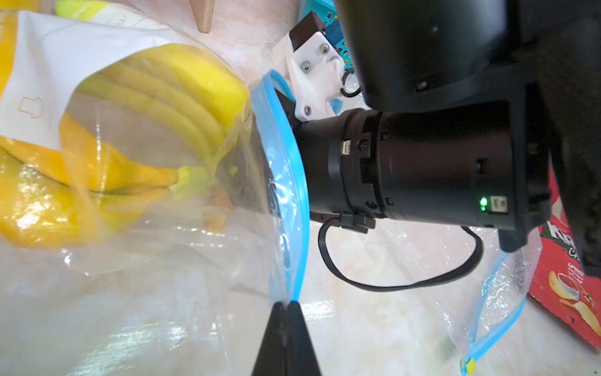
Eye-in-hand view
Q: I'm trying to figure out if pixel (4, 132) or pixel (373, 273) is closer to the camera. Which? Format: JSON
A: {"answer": "pixel (4, 132)"}
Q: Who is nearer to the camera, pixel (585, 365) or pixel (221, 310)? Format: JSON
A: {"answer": "pixel (221, 310)"}
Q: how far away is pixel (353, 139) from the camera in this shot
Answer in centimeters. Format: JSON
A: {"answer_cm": 11.1}
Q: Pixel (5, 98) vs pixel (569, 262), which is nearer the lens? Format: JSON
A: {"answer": "pixel (5, 98)"}
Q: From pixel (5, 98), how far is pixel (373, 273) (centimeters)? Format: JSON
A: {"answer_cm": 31.7}
